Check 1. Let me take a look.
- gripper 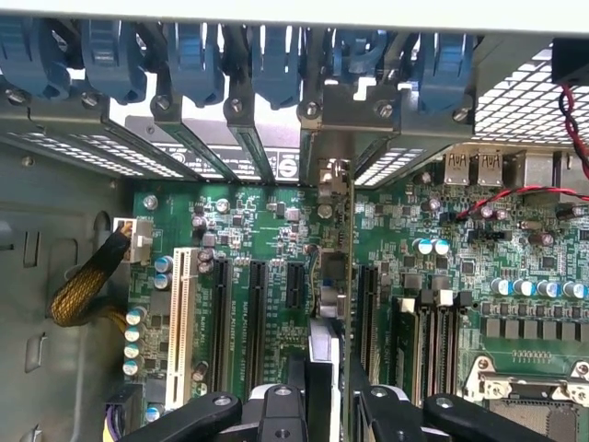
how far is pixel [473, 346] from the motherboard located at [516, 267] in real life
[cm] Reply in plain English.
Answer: The distance separating the motherboard located at [516, 267] and pixel [473, 346] is roughly 5.2 cm.
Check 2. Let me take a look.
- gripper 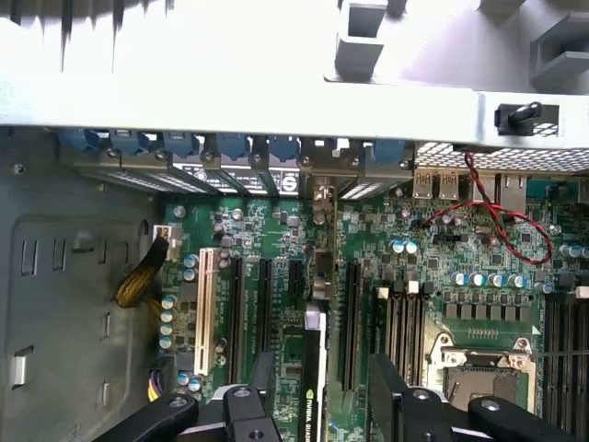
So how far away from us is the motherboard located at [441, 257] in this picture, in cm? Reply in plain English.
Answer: The distance between the camera and the motherboard located at [441, 257] comes out to 26.0 cm.
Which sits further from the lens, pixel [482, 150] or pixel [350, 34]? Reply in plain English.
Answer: Depth comparison of pixel [350, 34] and pixel [482, 150]: the farther is pixel [350, 34].
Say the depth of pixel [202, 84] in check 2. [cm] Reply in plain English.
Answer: The camera depth at pixel [202, 84] in check 2 is 11.0 cm.
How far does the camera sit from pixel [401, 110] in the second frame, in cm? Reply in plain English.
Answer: The camera sees pixel [401, 110] in the second frame at a depth of 11.0 cm.
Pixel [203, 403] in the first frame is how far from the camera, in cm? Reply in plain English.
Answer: The distance from the camera to pixel [203, 403] in the first frame is 10.0 cm.
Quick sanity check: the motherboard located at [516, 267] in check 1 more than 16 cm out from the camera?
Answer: Yes.
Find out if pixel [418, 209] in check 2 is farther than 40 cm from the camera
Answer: No.
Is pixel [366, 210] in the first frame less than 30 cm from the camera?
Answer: Yes.
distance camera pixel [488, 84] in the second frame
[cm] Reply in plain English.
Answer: The depth of pixel [488, 84] in the second frame is 27.6 cm.
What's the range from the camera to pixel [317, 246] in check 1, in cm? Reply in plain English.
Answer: The z-distance from the camera to pixel [317, 246] in check 1 is 20.7 cm.
